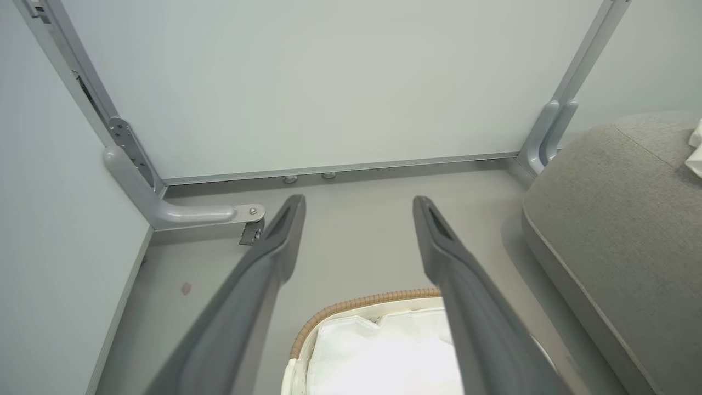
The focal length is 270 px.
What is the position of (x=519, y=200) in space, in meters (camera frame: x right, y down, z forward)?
(0.458, 0.034, 0.722)

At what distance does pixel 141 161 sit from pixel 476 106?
741 mm

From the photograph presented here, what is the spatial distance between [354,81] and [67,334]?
56.4cm

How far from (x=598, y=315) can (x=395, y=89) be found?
522mm

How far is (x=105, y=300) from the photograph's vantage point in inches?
14.20

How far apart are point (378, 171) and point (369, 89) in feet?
0.924

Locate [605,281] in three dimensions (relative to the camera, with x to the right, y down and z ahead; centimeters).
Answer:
(37.8, 14.0, 38.2)

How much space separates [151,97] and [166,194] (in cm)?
28.6

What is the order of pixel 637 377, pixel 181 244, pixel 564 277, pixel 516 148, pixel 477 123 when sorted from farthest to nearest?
pixel 516 148
pixel 477 123
pixel 181 244
pixel 564 277
pixel 637 377

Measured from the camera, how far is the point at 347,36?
1.520 feet

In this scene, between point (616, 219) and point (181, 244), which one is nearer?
point (616, 219)

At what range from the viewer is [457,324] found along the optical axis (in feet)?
0.226

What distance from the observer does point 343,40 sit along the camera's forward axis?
0.467 metres

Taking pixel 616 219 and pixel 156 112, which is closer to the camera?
pixel 616 219

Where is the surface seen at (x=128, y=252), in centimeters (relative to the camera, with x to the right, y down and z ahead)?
(-36.5, 10.6, 42.2)

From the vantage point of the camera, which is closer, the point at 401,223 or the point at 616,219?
the point at 616,219

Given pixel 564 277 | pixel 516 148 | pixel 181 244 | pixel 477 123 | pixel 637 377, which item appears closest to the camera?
pixel 637 377

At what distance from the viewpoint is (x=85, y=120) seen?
0.352m

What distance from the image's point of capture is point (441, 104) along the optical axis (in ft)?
1.962

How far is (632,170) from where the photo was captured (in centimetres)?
35.4

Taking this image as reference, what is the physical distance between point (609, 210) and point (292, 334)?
530mm

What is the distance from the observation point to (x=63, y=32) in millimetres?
361

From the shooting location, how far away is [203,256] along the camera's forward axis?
1.805 ft
